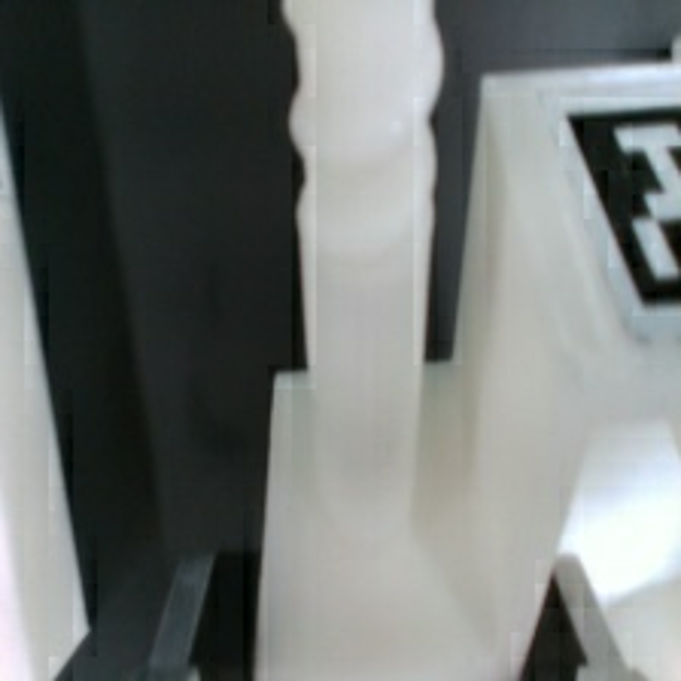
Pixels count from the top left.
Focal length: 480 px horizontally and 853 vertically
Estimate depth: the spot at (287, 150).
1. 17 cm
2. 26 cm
1
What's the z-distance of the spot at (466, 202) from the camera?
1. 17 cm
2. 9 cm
1
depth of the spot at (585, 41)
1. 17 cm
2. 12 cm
1
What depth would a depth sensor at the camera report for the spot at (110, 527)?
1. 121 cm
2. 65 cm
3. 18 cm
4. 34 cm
3
